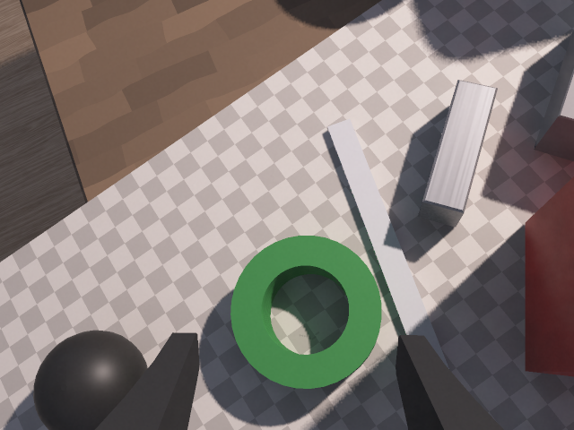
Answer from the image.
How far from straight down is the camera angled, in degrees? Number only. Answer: 18
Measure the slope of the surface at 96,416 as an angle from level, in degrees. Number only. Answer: 43
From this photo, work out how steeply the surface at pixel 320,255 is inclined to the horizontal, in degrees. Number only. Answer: 0
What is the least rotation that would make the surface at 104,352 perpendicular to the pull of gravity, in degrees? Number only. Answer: 49
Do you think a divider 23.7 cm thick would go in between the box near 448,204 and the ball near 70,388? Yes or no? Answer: No
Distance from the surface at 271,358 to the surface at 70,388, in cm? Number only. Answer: 6.8
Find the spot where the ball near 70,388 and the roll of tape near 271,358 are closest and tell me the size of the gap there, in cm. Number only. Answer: 3.5
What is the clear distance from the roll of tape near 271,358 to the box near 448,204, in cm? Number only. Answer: 3.1
